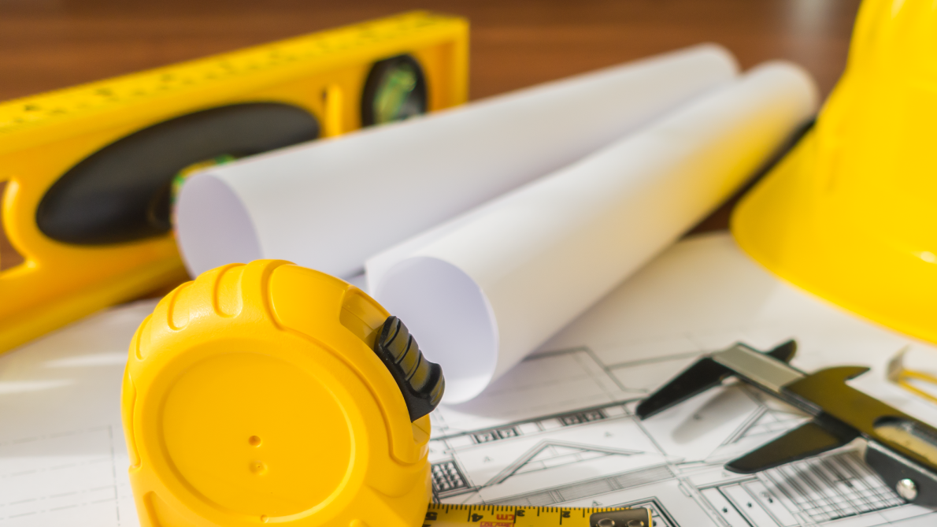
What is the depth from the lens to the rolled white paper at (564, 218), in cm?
42.9
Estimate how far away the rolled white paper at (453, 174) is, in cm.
46.0
